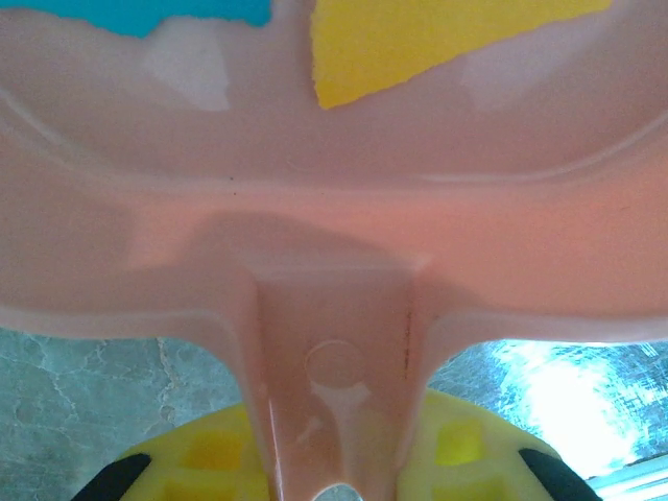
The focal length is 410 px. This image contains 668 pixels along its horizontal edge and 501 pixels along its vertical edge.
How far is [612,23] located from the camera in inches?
2.58

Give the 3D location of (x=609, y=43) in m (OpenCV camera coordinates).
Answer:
(0.046, -0.034, 0.067)

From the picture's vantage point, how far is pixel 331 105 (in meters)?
0.070

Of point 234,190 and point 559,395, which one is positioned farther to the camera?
point 559,395

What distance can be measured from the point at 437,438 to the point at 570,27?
0.223 ft

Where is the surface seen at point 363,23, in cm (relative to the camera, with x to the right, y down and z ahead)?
(0.5, -3.5, 6.3)

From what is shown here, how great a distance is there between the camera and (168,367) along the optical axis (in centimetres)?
13.0

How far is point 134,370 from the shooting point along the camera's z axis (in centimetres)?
13.0

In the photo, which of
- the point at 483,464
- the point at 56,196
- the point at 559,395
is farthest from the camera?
the point at 559,395

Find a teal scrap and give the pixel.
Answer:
[157, 13]

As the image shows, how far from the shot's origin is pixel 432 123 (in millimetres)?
72

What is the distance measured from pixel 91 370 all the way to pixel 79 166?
81mm

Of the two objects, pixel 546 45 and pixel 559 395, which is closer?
pixel 546 45

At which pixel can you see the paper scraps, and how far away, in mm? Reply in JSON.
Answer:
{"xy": [438, 31], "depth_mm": 64}

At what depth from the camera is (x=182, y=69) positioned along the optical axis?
67mm

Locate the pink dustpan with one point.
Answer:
[334,198]

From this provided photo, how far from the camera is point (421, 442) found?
0.198 feet

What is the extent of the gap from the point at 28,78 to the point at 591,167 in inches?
4.02

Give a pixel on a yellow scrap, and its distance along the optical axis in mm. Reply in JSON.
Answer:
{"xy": [397, 47], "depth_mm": 65}

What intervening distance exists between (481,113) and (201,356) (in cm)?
10.3

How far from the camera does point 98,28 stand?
0.064m
